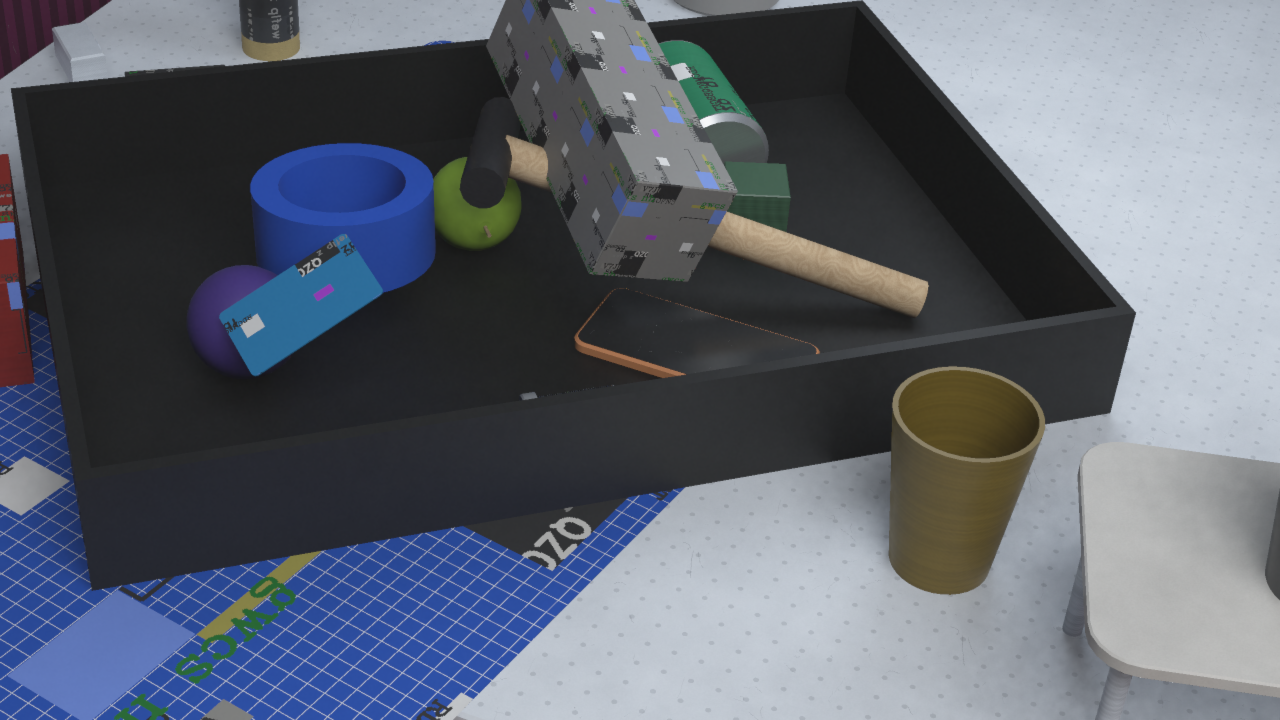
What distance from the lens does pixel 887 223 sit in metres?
1.36

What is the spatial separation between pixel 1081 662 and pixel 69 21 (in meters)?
1.12

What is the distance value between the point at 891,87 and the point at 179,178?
0.50 m

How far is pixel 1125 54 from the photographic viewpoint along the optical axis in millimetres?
1580

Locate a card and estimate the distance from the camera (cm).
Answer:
(300, 304), 112.4 cm

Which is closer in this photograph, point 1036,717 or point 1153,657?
point 1153,657

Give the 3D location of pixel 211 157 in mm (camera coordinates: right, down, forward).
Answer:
(-291, -137, 1358)

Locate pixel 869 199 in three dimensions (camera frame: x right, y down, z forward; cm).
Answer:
(15.8, -11.1, 138.0)

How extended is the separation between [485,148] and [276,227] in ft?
0.44

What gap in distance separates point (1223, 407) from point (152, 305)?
0.66 metres

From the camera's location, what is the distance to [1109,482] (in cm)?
97.3

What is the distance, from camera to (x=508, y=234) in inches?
50.73

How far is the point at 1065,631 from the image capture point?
3.461 feet

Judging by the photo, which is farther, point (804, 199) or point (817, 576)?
point (804, 199)

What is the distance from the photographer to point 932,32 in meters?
1.59

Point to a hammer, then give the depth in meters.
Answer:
[731, 236], 1.237 meters

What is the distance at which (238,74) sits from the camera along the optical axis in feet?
4.36

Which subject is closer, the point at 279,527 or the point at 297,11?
the point at 279,527

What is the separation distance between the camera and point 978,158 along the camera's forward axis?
4.286ft
